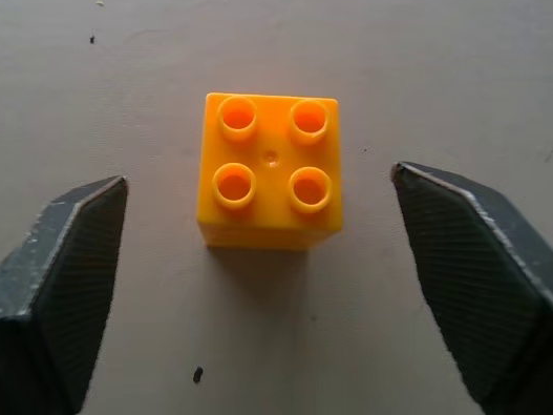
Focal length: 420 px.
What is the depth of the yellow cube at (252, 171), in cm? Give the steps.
True size ≈ 3.3 cm
Edges: (199, 169), (341, 175)
Size in pixels = √((341 - 199)² + (175 - 169)²) = 142 px
Depth = focal length · true size / size in pixels = 420 · 3.3 / 142 = 9.8 cm
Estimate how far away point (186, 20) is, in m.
0.155
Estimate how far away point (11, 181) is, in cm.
13.2
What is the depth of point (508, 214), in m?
0.069
